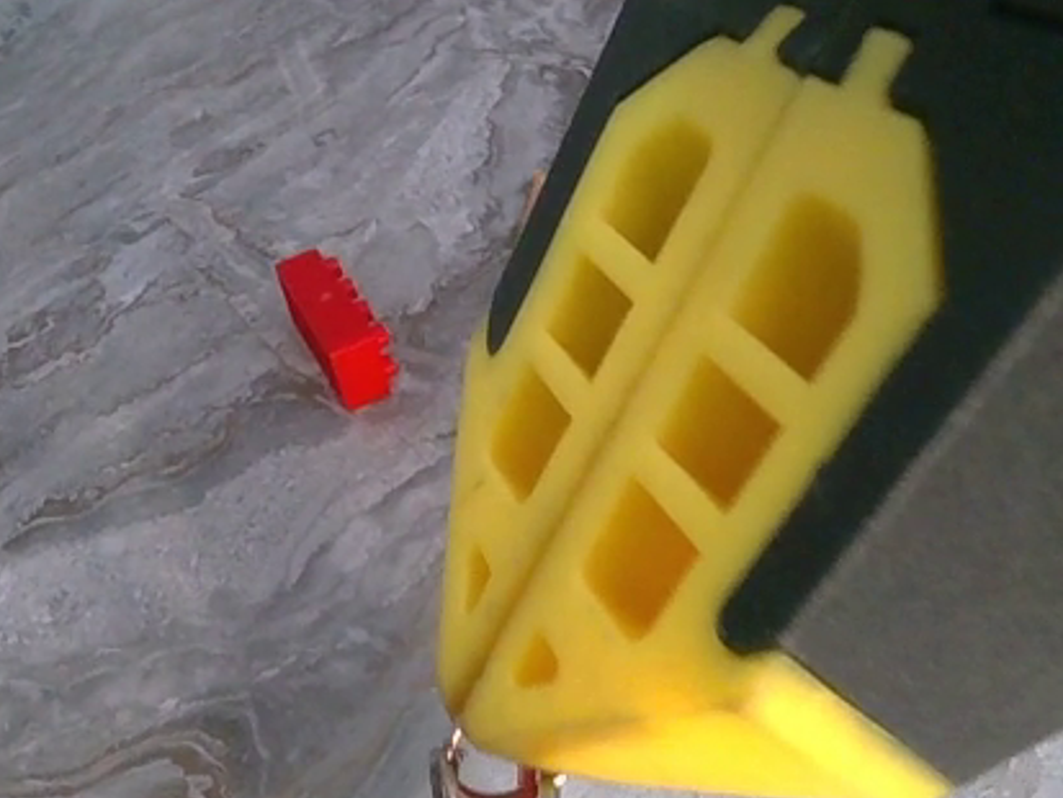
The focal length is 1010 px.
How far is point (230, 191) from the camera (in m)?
0.49
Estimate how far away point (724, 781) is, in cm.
8.1
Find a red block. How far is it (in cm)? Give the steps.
Position in the image: (338, 325)
Edges: (309, 343), (369, 308)
Size in the image = sqrt((369 - 309)^2 + (343 - 308)^2) = 69 px
Actual size ≈ 2.7 cm
Depth = focal length * actual size / size in the image = 1010 * 2.7 / 69 = 39.5 cm
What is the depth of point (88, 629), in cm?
35.1
